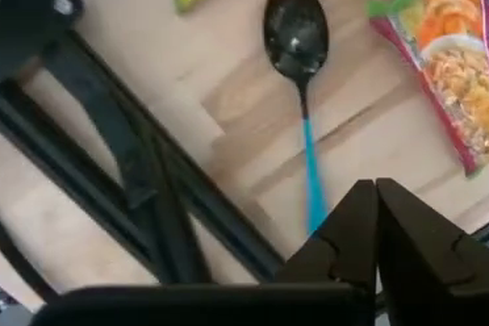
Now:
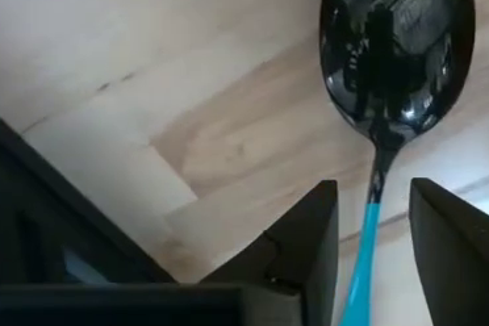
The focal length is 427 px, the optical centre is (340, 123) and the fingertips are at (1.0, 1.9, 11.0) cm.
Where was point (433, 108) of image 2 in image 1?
[319, 66]
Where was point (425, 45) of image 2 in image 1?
[311, 43]
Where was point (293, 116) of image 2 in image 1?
[263, 82]
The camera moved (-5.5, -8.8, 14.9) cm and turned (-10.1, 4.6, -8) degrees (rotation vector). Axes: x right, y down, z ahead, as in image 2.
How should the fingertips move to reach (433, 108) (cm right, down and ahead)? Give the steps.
Match in image 1: (319, 66)
Lens distortion: small
Corrected for the turn = (319, 66) rotated by (10.1, -4.6, 8) degrees = (297, -19)
Shift in x = 297 - 433 = -136 px
Pixels from centre = 297 - 340 = -43 px
Depth = (focal length * move right - pixels from centre * move ahead) / shift = (427 * (-5.5) - (-43) * 14.9) / (-136) = (-2348.5 - (-640.7)) / (-136) = -1707.8 / (-136) = 12.6 cm
Right of the camera = (x - centre x) * depth / focal length = (433 - 340) * 12.6 / 427 = 2.7 cm
Down from the camera = (y - centre y) * depth / focal length = (108 - 123) * 12.6 / 427 = -0.4 cm
From the fingertips = (right, down, depth) - fingertips = (2.7, -0.4, 12.6) - (1.0, 1.9, 11.0) = (1.7, -2.3, 1.6) cm
Would the fingertips close on that exact spot? no
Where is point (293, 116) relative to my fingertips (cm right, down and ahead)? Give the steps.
Match in image 1: (263, 82)
Lens distortion: small
Corrected for the turn = (263, 82) rotated by (10.1, -4.6, 8) degrees = (236, -11)
Shift in y = -11 - 116 = -127 px
Pixels from centre = -11 - 123 = -134 px
Depth = (focal length * move down - pixels from centre * move ahead) / shift = (427 * (-8.8) - (-134) * 14.9) / (-127) = (-3757.6 - (-1996.6)) / (-127) = -1761 / (-127) = 13.9 cm
Right of the camera = (x - centre x) * depth / focal length = (293 - 340) * 13.9 / 427 = -1.5 cm
Down from the camera = (y - centre y) * depth / focal length = (116 - 123) * 13.9 / 427 = -0.2 cm
From the fingertips = (right, down, depth) - fingertips = (-1.5, -0.2, 13.9) - (1.0, 1.9, 11.0) = (-2.5, -2.1, 2.9) cm
Would the fingertips close on that exact spot? no
